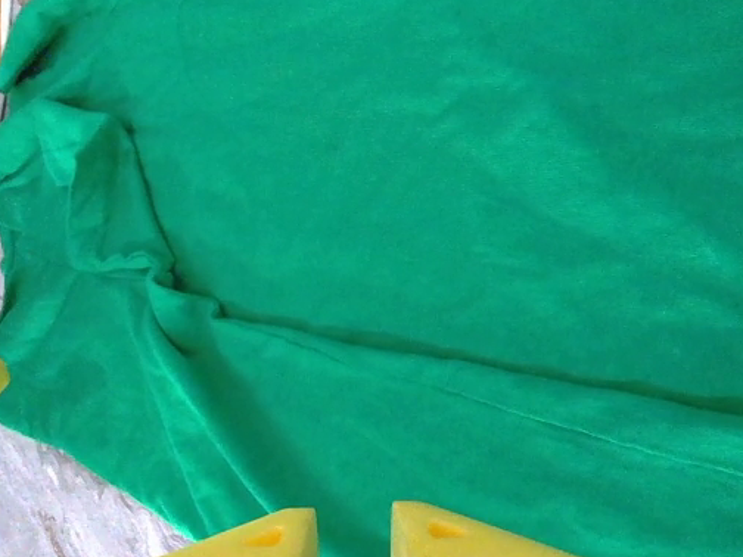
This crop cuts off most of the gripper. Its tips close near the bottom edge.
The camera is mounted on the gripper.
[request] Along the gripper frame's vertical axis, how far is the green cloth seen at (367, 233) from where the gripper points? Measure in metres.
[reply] 0.004 m up
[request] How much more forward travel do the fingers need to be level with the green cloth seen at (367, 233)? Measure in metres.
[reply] 0.148 m
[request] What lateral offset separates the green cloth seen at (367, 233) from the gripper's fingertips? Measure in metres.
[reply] 0.007 m right
